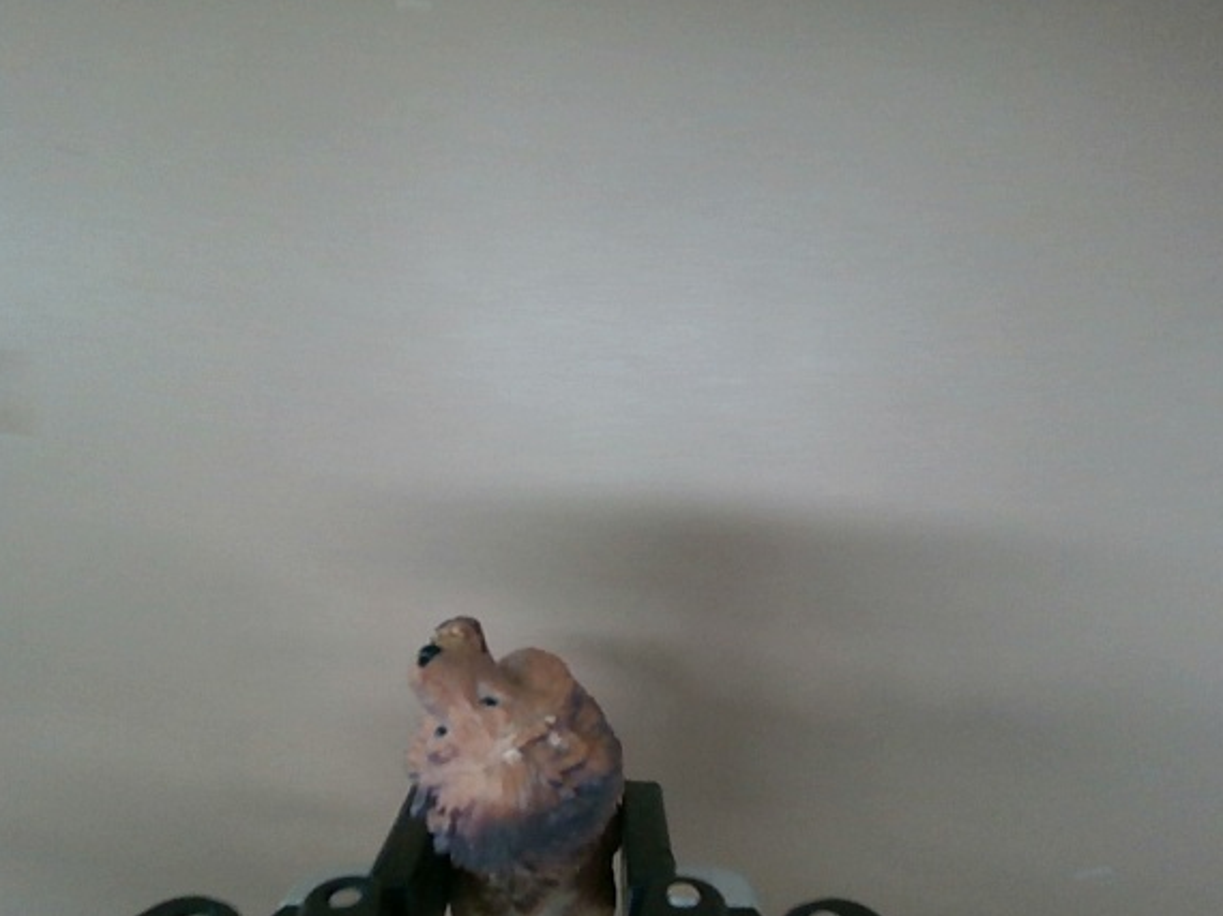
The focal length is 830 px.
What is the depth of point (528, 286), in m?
0.265
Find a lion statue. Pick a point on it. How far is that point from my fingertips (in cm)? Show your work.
Where the fingertips would meet: at (533, 832), depth ≈ 16.4 cm
Lion statue: at (511, 766), depth ≈ 11.8 cm
Ahead = object depth − fingertip depth = 11.8 − 16.4 = -4.6 cm
Right of the fingertips ≈ 0.0 cm
Down from the fingertips ≈ -2.7 cm
Straight-line distance = √(ahead² + right² + down²) = √((-4.6)² + 0.0² + (-2.7)²) = 5.3 cm
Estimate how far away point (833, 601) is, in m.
0.265
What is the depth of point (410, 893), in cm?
12.6
